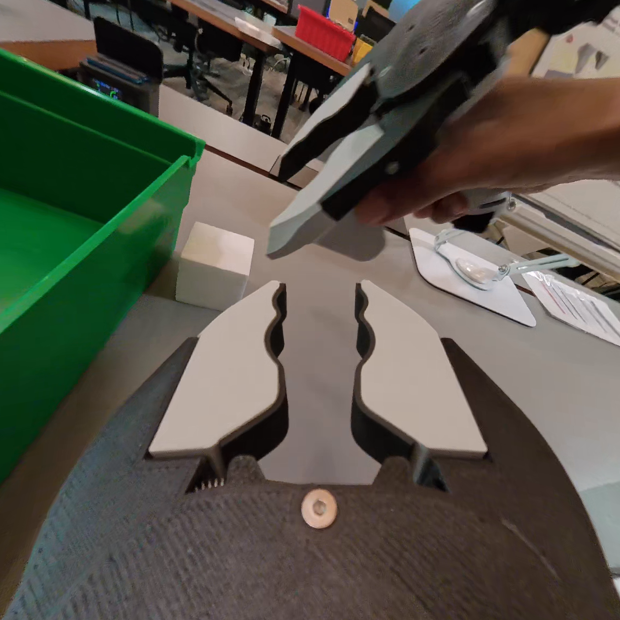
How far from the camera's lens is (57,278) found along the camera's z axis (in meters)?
0.110

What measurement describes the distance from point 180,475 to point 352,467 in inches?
6.87

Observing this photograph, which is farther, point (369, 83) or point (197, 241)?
point (197, 241)

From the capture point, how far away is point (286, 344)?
0.257 meters

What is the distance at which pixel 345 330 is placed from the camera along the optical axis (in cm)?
29.5

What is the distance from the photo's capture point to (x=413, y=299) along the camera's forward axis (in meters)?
0.379

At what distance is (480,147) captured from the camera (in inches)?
5.09

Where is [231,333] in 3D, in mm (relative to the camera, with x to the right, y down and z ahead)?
(-25, 8, 97)

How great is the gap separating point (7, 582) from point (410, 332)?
0.188 meters

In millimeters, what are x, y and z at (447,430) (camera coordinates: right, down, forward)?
(31, 27, 65)

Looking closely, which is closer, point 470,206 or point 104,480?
point 104,480

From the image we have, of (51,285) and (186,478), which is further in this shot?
(51,285)

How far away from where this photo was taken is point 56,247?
235 millimetres

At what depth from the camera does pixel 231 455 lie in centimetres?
6.6

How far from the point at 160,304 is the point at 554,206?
42.4 centimetres

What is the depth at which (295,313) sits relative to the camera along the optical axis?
284mm

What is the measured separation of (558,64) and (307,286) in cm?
33.9

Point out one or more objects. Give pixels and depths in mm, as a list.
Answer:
- printed sheet [582,317]: 562 mm
